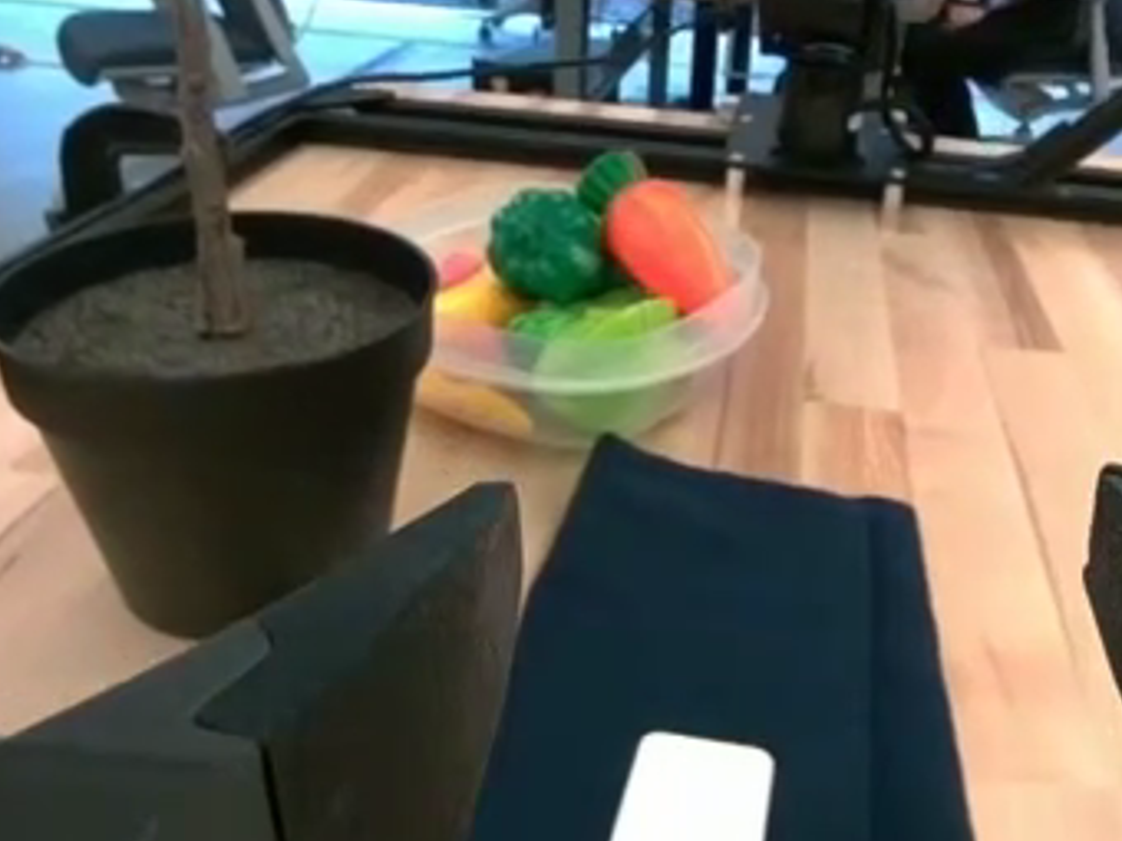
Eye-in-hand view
The orange toy carrot at <661, 242>: how long? Answer in inches. Just the number. -> 2.4
Would a 1 inch slot accommodate the orange toy carrot at <661, 242> widthwise? True or false? -> false
Along the viewing direction, how far away is the orange toy carrot at <661, 242>? Answer in inches. Just the number. -> 17.6
